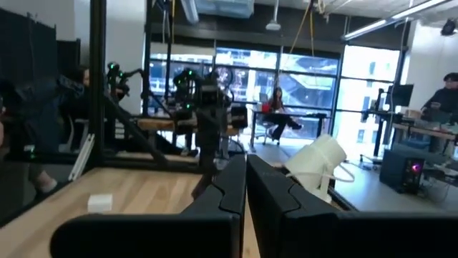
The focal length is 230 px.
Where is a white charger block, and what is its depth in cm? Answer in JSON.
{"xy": [101, 201], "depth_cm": 49.7}
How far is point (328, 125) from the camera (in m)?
4.374
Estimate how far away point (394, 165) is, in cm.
288.8
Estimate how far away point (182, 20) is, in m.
4.019
